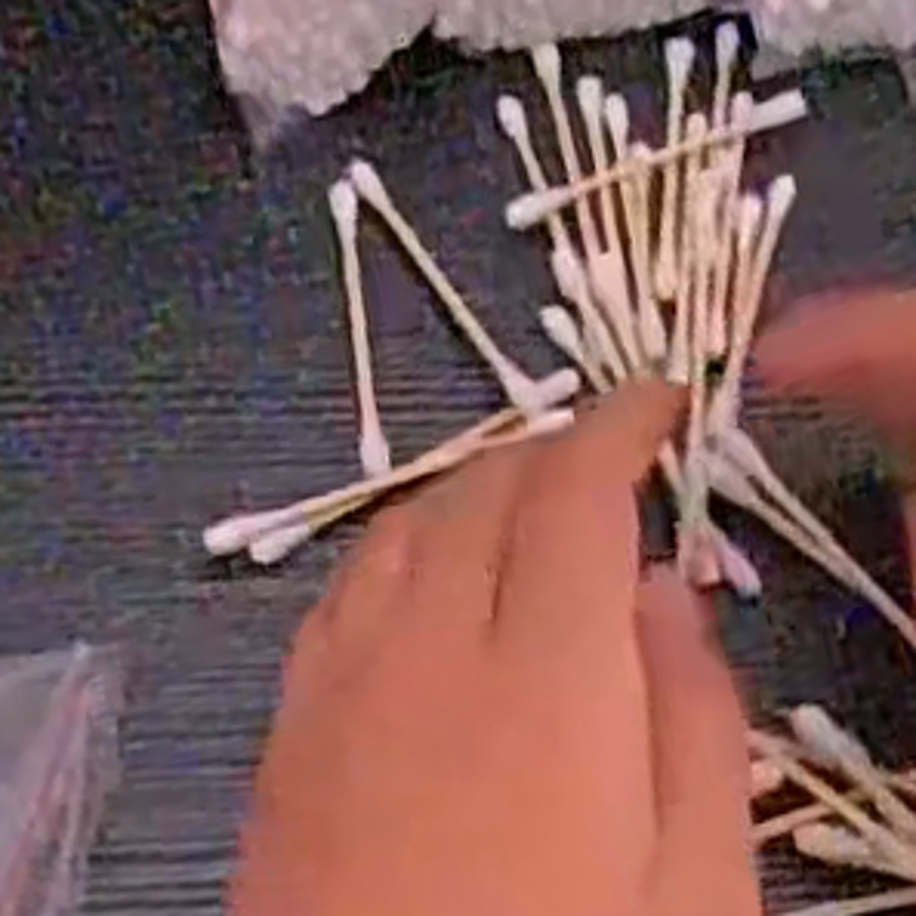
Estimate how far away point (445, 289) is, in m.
0.362
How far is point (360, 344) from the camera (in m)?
0.358
